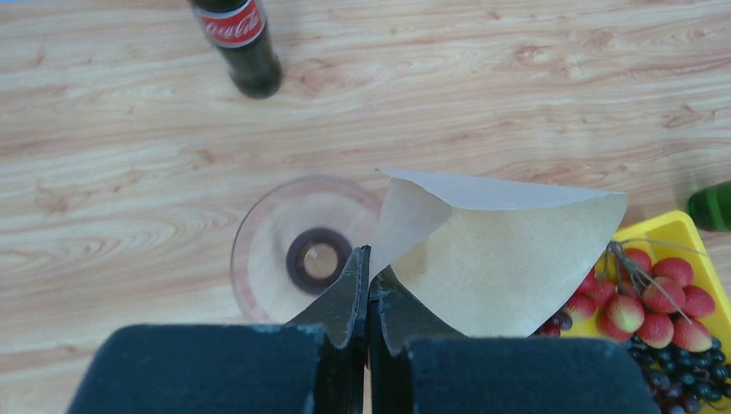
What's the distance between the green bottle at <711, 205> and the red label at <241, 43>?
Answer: 0.604 metres.
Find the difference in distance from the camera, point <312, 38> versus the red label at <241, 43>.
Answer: 0.143 metres.
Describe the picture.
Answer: A dark gripper holds a sheet of pale, folded paper over a wooden-looking table with a cola bottle, a clear round object with a dark ring, and a yellow container of fruit.
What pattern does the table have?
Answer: Light wood grain
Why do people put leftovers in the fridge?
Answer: The cold slows the growth of bacteria, so the food stays good for longer.
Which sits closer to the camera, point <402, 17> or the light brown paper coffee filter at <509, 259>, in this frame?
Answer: The light brown paper coffee filter at <509, 259>.
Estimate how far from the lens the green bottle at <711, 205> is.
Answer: 0.482 metres.
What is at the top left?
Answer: It is a dark Coca-Cola bottle.
